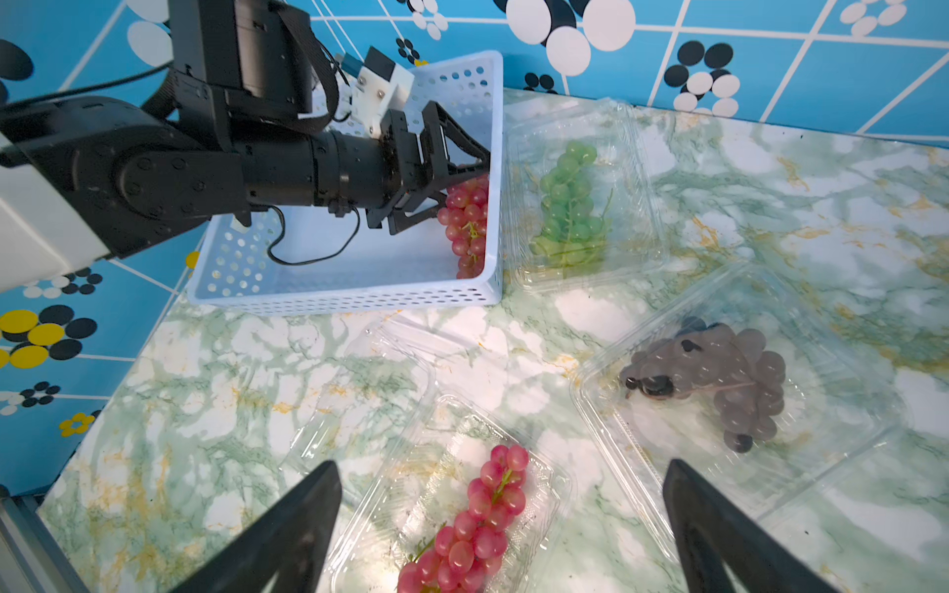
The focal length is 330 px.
Along the approach direction, how far must the gripper still advance to reach the container located at column 808, row 410? I need it in centimeters.
Answer: In the gripper's forward direction, the gap from the tips to the container located at column 808, row 410 measures 13.2 centimetres.
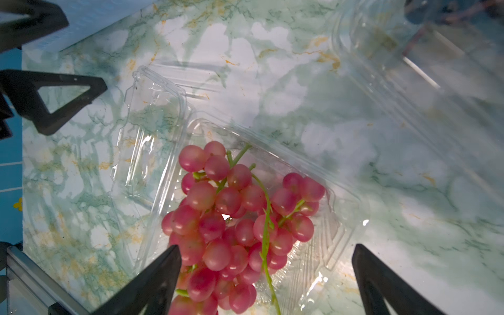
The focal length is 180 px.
Along the approach direction, how far must the gripper still advance to reach the container located at column 419, row 51? I need it in centimeters.
Answer: In the gripper's forward direction, the gap from the tips to the container located at column 419, row 51 measures 7.9 centimetres.
